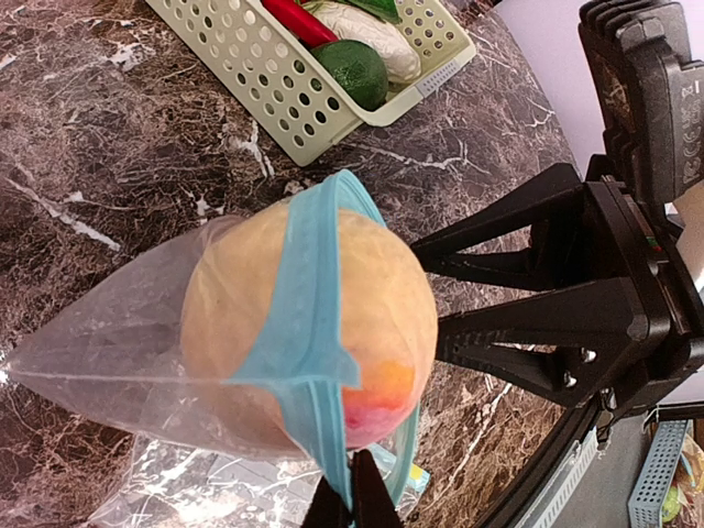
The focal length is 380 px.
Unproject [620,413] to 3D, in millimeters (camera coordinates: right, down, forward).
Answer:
(109, 58, 112)

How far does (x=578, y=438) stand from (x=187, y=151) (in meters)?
0.553

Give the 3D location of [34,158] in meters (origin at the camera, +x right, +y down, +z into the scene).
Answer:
(-0.182, -0.063, 0.165)

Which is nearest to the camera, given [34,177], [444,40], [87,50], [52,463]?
[52,463]

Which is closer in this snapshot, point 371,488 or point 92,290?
point 371,488

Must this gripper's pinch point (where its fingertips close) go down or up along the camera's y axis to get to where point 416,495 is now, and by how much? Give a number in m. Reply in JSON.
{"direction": "down", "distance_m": 0.110}

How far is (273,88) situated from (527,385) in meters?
0.213

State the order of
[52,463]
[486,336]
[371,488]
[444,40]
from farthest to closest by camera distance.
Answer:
[444,40] → [52,463] → [486,336] → [371,488]

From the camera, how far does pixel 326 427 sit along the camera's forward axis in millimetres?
71

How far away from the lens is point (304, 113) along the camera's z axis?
0.218 meters

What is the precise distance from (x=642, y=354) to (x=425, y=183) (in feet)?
0.865

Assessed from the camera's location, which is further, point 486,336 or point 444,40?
point 444,40

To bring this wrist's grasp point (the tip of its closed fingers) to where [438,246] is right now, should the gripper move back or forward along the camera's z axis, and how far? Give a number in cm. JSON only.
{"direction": "forward", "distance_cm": 6.1}

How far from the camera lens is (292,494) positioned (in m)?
0.204

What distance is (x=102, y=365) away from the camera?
16.1cm

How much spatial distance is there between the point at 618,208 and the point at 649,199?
0.024 meters

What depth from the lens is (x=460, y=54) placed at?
0.275m

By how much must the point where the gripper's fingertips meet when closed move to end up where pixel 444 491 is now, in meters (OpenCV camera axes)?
(0.083, 0.135, 0.177)

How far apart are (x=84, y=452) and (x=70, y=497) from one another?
0.029 m

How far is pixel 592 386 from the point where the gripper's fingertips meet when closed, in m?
0.091

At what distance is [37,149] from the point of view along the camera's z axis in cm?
16.7

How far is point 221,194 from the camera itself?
0.749 feet

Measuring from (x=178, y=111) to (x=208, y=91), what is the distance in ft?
0.094

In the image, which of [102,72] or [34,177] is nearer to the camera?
[34,177]

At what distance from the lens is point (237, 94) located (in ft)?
0.785

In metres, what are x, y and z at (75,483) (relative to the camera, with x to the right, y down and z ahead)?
(-0.142, 0.116, 0.143)

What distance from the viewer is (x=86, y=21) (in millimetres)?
191
